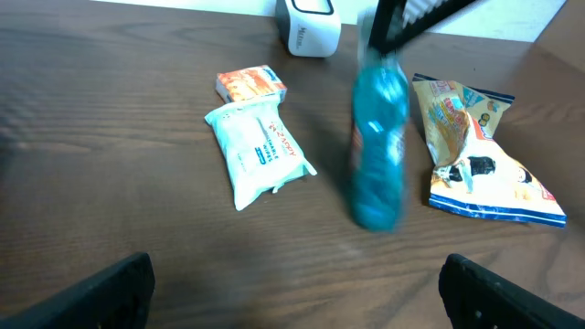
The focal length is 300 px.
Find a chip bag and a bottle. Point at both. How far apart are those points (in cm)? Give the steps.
Chip bag: pixel (267, 161), depth ≈ 28.2 cm
Bottle: pixel (380, 87), depth ≈ 21.5 cm
Gap in the image plane ≈ 10.3 cm
Depth gap = 28.2 − 21.5 = 6.7 cm
Distance = √(gap in the image plane² + depth gap²) = √(10.3² + 6.7²) = 12.3 cm
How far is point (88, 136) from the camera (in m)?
0.29
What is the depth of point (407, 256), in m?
0.27
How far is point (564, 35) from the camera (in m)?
0.83
